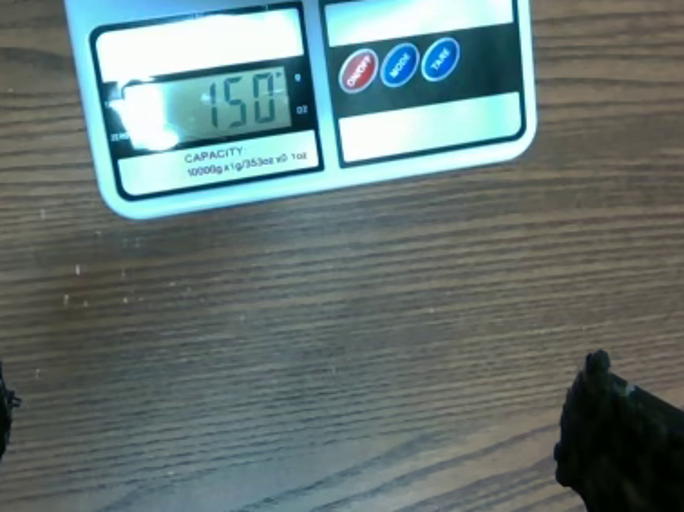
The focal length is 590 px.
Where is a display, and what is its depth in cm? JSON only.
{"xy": [223, 105], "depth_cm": 19.1}
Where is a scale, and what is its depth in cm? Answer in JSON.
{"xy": [303, 66], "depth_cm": 19.2}
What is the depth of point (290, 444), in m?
0.21
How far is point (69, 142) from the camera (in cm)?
20.2
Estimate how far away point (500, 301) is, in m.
0.22
